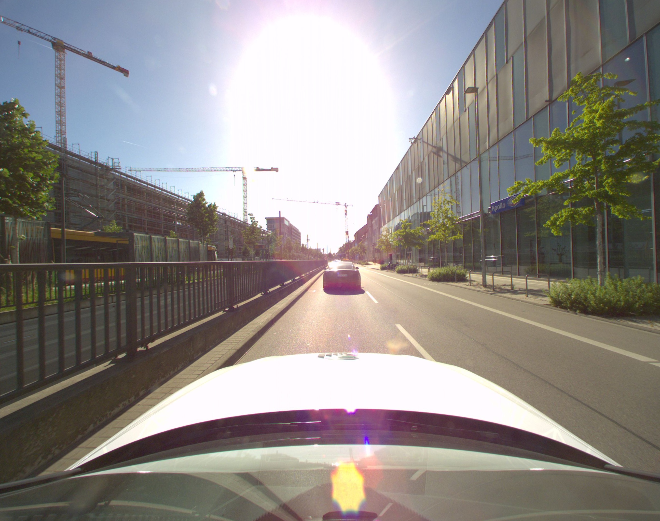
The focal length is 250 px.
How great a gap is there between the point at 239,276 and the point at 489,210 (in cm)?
1849

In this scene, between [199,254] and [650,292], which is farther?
[199,254]

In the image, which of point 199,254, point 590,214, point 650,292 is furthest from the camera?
point 199,254

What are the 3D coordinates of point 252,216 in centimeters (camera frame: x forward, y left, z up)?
(2688, 888, 457)

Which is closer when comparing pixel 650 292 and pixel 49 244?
pixel 650 292

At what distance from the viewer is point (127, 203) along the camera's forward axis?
55.6m

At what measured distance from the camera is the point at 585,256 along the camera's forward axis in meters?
30.8

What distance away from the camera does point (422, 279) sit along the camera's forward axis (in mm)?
18176

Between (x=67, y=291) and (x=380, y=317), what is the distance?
5721 mm

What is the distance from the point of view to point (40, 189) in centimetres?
752

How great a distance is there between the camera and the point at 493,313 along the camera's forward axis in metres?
6.89

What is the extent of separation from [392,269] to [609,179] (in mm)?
27405

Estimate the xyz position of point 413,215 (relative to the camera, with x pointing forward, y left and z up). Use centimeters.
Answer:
(3528, -1132, 622)

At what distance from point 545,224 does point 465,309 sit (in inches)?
181

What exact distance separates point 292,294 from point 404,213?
3397cm

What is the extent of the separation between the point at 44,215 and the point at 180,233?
6955cm

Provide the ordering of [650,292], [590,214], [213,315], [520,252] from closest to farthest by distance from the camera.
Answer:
[213,315]
[650,292]
[590,214]
[520,252]

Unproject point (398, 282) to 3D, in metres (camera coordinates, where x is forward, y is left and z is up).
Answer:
(15.82, -4.07, -1.50)

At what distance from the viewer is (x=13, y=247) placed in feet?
23.1

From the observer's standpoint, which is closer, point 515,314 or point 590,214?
point 515,314

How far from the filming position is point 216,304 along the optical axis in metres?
4.47

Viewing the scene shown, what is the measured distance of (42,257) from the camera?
884 cm

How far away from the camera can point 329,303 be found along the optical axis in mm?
8740
